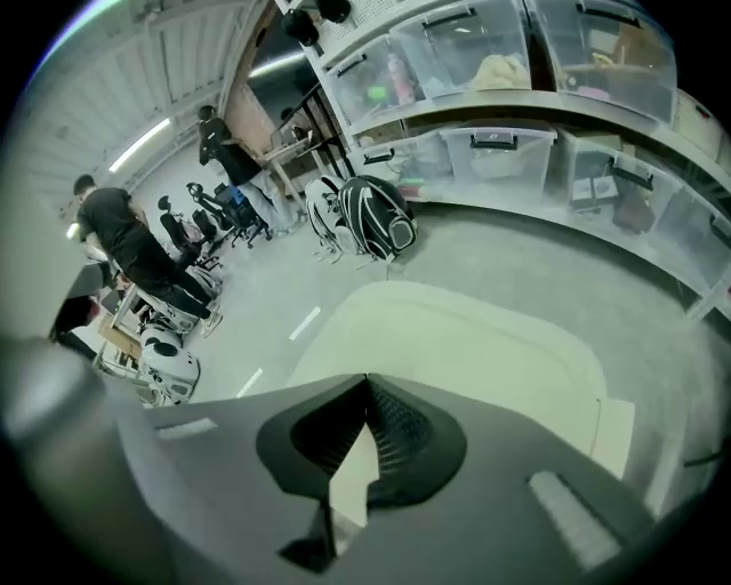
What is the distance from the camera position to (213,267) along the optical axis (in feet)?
6.866

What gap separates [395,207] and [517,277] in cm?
56.5

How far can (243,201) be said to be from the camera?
1.637 meters

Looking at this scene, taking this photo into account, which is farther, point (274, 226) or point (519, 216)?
point (274, 226)

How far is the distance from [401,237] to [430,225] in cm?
28.1

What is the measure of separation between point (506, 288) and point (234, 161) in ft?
7.414

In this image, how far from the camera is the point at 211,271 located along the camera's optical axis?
7.437ft

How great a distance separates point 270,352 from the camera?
76.3 centimetres

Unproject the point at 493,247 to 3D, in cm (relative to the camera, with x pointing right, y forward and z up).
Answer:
(56.6, 65.4, 19.2)

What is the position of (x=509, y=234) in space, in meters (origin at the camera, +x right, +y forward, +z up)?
(0.679, 0.658, 0.264)

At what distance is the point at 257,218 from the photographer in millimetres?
1918

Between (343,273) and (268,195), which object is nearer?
(343,273)

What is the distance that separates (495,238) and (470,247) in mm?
142

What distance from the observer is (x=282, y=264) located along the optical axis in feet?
4.216

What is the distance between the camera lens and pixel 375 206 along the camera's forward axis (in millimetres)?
633

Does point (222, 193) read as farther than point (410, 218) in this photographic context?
Yes

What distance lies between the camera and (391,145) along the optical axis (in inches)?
22.82

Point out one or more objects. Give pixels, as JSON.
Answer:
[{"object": "pale lid", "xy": [457, 343]}]
